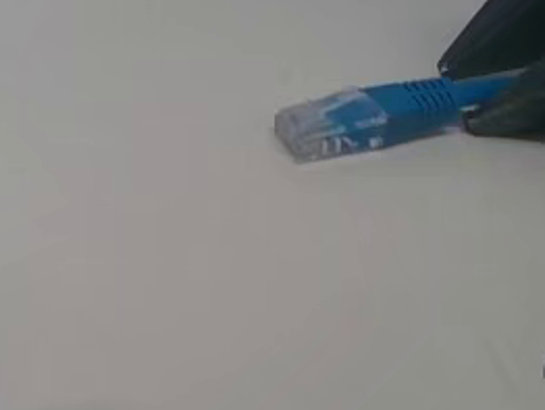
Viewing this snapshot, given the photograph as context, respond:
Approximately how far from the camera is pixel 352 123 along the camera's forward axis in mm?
188

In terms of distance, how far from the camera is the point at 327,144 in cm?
18.6

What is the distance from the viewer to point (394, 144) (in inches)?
7.67

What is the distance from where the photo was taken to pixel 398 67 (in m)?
0.22

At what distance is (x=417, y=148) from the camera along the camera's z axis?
7.70 inches

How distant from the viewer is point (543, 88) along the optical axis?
7.48 inches
